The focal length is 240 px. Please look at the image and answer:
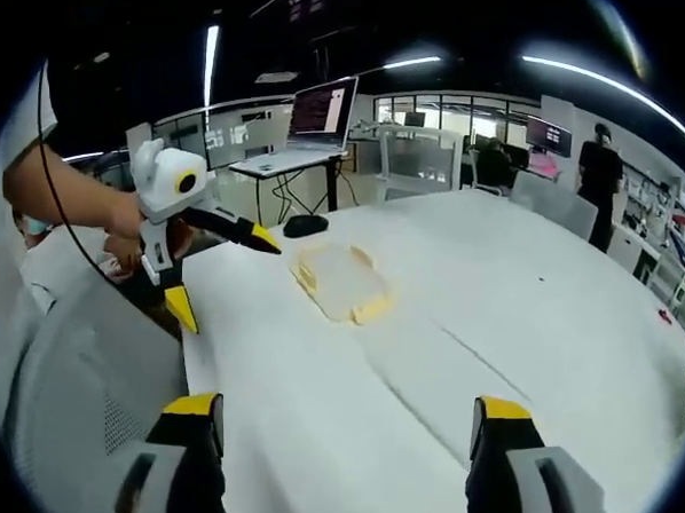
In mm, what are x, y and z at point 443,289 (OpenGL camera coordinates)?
(158, -49, -350)

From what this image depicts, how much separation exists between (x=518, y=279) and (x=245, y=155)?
5.36 m

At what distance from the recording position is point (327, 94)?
0.65 meters

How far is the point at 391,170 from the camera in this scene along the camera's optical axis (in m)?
1.29

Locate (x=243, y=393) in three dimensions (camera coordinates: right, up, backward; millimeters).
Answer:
(-105, -140, -207)

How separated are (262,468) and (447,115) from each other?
17.877ft

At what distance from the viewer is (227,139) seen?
14.213ft

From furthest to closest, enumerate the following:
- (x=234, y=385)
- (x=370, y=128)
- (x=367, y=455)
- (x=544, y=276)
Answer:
(x=370, y=128) → (x=544, y=276) → (x=234, y=385) → (x=367, y=455)

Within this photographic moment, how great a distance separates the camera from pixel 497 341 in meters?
0.25

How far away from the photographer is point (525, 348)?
232 mm

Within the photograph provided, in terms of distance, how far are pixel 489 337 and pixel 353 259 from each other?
261 mm

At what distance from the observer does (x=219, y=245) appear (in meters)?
0.51

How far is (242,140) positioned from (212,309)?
5.25 meters

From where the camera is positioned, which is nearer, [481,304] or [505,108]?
[481,304]

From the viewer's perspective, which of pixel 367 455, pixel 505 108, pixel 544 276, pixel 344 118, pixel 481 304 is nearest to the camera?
pixel 367 455

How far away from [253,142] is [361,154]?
2302 mm

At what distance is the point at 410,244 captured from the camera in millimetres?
479

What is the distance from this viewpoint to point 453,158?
3.583 ft

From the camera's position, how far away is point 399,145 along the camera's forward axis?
1.16 m

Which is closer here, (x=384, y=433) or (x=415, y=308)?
(x=384, y=433)

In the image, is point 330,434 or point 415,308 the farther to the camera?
point 415,308

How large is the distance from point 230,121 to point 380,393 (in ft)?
18.37

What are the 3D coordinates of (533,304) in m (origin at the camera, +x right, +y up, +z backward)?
(0.317, -0.070, -0.303)
